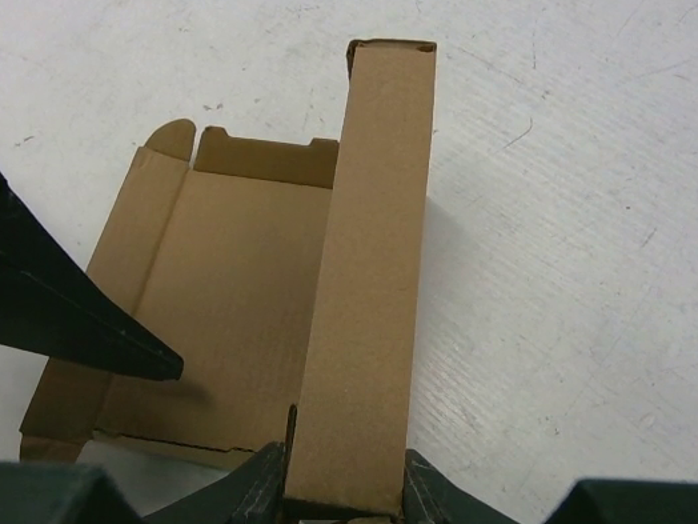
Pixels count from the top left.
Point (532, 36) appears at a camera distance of 25.1 centimetres.
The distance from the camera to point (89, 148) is 26.0 centimetres.
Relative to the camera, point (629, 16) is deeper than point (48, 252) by 11.4 centimetres.
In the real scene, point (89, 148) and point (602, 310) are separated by 24.6 centimetres, point to point.
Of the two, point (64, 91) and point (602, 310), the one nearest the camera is point (602, 310).
